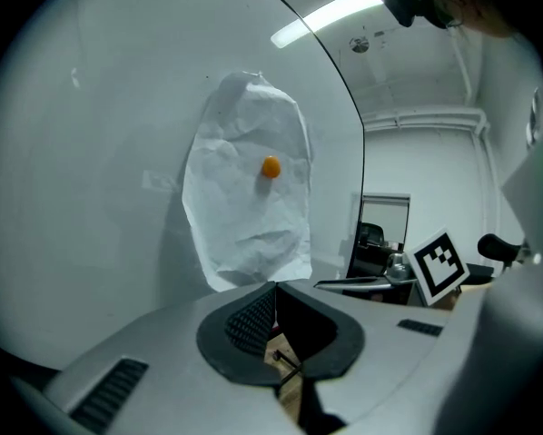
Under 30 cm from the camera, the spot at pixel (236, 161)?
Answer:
yes
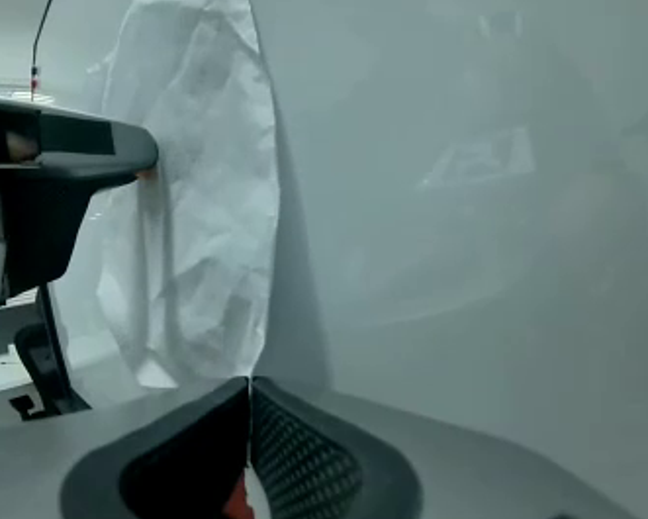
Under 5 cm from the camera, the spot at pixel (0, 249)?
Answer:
no
